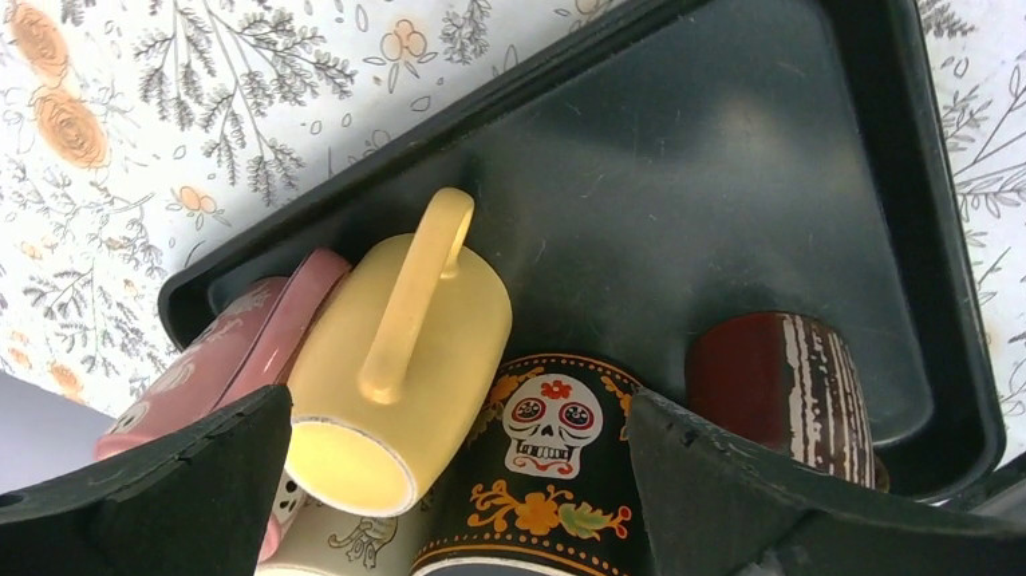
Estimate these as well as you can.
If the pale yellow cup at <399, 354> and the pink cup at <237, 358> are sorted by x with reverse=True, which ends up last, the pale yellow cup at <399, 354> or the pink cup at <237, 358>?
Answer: the pink cup
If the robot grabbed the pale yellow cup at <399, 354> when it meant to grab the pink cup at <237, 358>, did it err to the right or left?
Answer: right
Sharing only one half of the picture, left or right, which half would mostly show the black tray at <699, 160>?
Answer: right
